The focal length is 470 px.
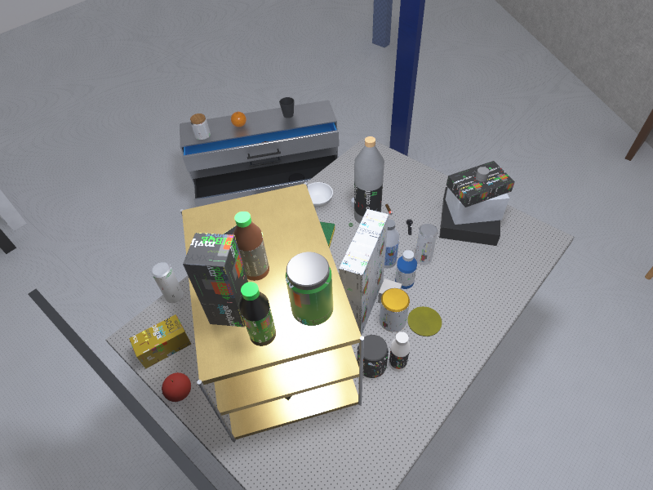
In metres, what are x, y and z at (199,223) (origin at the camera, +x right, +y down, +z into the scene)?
(-0.302, -0.052, 1.116)

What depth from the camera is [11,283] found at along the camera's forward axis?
2441 millimetres

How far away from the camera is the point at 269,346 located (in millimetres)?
898

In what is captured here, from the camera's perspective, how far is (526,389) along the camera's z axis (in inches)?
77.35

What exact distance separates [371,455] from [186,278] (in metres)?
0.738

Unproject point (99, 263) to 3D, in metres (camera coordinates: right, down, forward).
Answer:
(-1.211, 0.098, 2.504)

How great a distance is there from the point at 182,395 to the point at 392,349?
0.524 meters

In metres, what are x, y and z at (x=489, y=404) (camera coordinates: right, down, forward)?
(0.671, 0.657, 1.929)

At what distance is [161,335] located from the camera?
4.002 ft

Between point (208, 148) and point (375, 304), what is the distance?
4.874 feet

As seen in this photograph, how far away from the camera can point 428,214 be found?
155.2 cm

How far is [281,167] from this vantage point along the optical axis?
255.7 centimetres

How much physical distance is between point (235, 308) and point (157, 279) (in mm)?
496

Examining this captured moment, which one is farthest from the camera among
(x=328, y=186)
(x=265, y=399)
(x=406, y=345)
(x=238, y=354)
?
(x=328, y=186)

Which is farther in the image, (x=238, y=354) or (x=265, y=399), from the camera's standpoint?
(x=265, y=399)

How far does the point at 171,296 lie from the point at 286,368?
0.485 meters

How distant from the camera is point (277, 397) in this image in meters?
0.996

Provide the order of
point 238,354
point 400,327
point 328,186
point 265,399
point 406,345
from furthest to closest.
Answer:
point 328,186 → point 400,327 → point 406,345 → point 265,399 → point 238,354

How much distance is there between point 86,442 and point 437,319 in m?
1.537

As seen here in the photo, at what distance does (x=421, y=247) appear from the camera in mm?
1360

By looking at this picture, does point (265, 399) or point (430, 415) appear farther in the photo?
point (430, 415)

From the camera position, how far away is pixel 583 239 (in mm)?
2468
